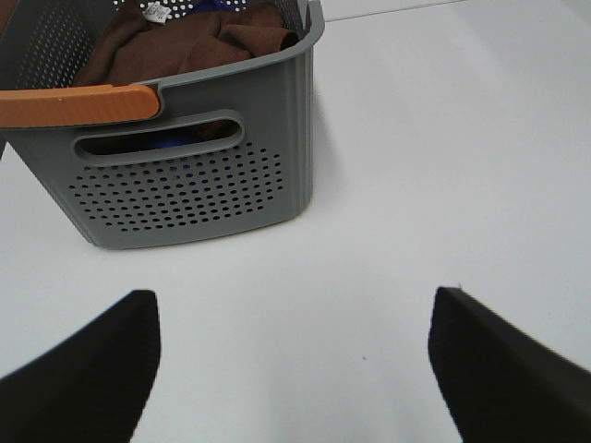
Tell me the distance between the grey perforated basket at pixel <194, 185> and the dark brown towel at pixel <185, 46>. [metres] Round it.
~0.14 metres

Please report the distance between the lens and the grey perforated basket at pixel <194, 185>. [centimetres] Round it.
~37 centimetres

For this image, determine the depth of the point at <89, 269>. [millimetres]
~433 millimetres

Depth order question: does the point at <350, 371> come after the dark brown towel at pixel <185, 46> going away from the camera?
no

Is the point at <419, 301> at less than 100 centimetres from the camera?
yes

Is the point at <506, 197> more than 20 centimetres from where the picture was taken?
yes

